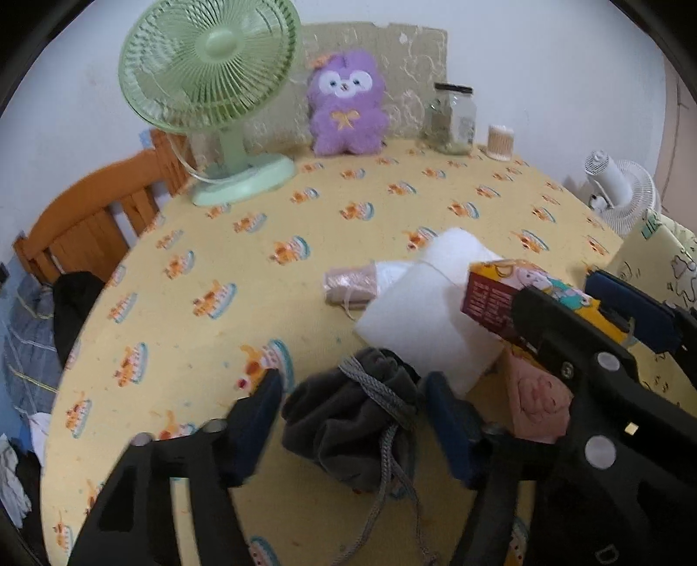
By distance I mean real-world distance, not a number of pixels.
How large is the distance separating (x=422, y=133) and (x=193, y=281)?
49.1cm

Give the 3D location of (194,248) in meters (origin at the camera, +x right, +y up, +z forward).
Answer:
(-0.167, 0.060, 0.247)

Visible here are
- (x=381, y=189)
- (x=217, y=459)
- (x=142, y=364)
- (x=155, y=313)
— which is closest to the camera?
(x=217, y=459)

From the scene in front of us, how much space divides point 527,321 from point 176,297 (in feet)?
0.797

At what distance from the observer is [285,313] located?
177 mm

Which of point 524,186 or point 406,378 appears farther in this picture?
point 524,186

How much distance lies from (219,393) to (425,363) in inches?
4.58

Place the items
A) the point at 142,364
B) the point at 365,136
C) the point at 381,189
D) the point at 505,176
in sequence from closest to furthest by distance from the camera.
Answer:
the point at 142,364
the point at 381,189
the point at 505,176
the point at 365,136

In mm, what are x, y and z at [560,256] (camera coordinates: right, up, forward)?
(209, 48, 205)

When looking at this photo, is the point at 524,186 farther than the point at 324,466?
Yes

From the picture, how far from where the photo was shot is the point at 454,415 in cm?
8.1

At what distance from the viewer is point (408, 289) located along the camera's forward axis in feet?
0.450

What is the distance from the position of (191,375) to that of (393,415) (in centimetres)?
12.9

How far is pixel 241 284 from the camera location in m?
0.201

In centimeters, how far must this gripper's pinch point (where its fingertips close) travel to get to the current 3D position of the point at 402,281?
5.5

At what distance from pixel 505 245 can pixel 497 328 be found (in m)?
0.158

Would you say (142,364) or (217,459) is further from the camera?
(142,364)

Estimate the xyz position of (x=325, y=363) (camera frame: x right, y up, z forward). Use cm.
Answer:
(-1.5, -3.4, 15.0)

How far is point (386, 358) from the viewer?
10.7cm

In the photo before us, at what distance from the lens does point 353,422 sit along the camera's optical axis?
9.2 centimetres

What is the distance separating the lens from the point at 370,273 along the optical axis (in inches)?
6.70

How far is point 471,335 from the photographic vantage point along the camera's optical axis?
0.120 metres

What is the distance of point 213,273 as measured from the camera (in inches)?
8.44

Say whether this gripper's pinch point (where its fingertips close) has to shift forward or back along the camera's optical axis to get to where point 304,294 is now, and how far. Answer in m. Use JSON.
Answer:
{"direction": "forward", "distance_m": 0.059}

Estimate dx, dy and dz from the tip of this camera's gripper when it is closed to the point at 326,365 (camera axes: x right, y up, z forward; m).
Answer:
(-0.014, 0.000, 0.019)

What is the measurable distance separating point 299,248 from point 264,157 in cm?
27.2

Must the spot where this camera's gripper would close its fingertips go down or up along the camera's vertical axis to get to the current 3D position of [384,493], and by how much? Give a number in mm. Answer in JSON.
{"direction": "down", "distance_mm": 34}
